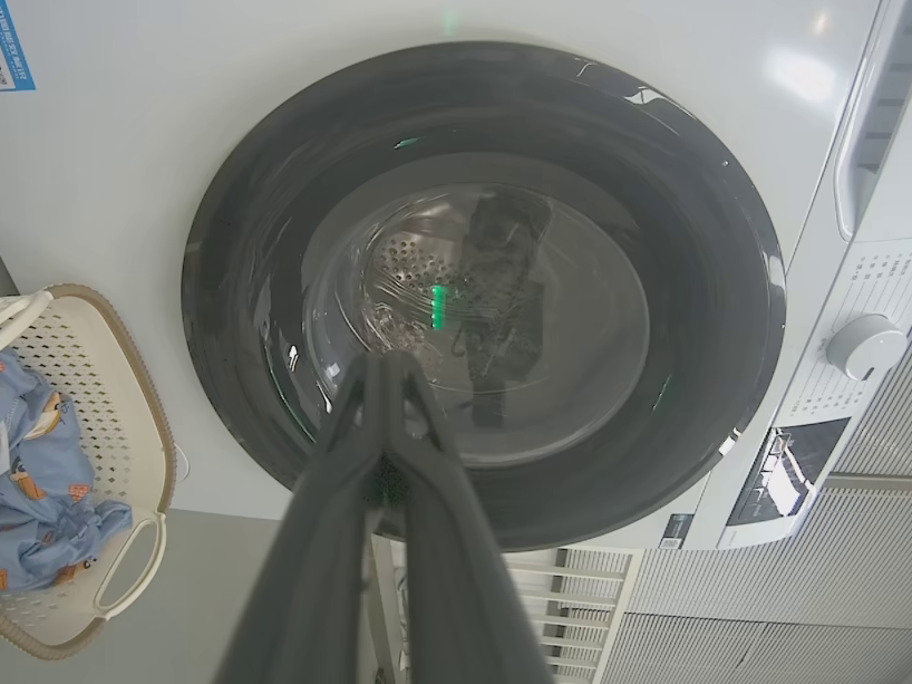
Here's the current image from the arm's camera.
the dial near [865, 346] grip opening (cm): 5.2
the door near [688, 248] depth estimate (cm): 37.9
